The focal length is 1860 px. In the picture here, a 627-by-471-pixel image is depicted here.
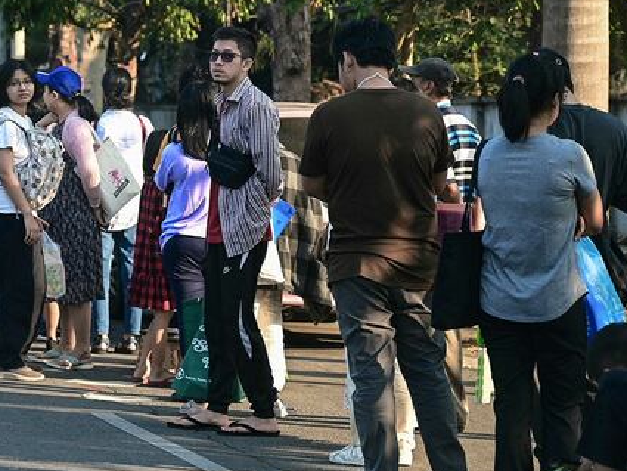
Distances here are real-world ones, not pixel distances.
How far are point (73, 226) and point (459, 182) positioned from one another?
388cm

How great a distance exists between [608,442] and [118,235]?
24.4ft

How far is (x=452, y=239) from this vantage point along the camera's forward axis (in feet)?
23.3

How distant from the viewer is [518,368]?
23.2ft

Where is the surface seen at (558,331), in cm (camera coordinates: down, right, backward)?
(36, 92, -700)

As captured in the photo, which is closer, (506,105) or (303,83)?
(506,105)

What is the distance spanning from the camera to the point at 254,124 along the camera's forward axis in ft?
29.5

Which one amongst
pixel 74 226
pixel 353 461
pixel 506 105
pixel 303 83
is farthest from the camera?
pixel 303 83

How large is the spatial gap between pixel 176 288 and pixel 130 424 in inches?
34.4

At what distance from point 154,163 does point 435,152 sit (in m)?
4.01

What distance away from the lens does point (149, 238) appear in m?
11.4

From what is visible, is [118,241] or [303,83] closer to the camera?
[118,241]

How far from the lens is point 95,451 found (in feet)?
29.1

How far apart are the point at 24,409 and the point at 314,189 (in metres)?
3.20

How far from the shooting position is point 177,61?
34.6 metres

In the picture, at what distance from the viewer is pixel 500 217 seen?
276 inches

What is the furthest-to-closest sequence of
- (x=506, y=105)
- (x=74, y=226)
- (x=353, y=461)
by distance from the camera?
(x=74, y=226), (x=353, y=461), (x=506, y=105)

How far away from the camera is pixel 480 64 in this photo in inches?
960

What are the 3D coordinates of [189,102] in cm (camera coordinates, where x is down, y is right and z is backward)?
(-72, -68, -1011)

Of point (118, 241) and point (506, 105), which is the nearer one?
point (506, 105)

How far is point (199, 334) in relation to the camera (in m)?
9.91

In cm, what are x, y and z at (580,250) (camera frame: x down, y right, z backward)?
(6, 107, -750)

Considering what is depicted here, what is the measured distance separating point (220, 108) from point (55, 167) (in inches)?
89.1
